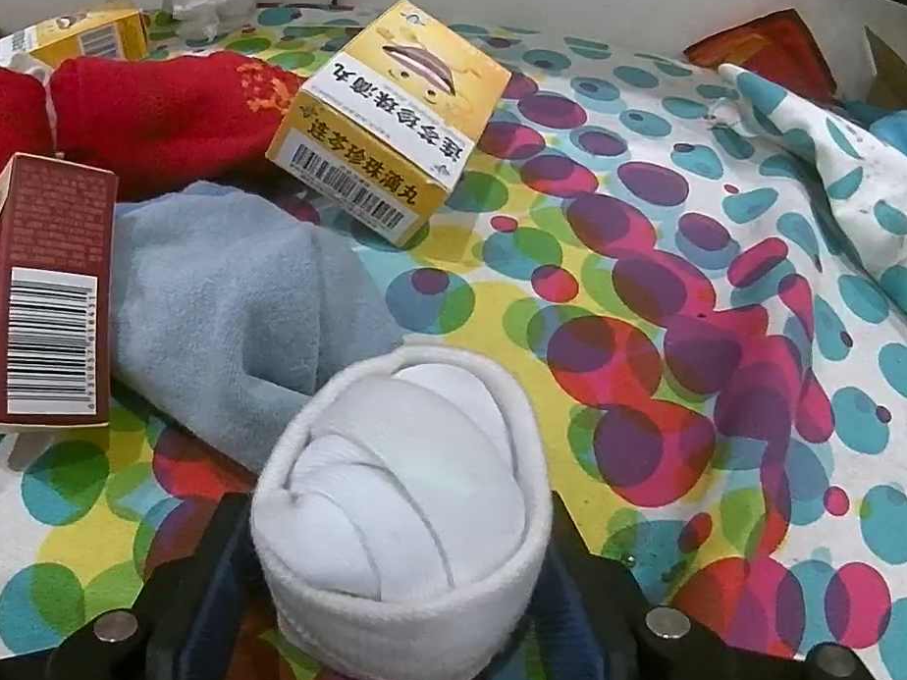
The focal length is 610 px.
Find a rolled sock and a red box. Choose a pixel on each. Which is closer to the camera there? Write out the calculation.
Rolled sock: at (406, 514), depth ≈ 8.3 cm
Red box: at (48, 293), depth ≈ 11.5 cm
Comparison: 8.3 < 11.5
Closer: rolled sock
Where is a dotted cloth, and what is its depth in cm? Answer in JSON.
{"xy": [882, 573], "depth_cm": 10.8}
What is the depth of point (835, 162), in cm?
17.1
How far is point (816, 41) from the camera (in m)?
0.24
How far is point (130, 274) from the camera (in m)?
0.13
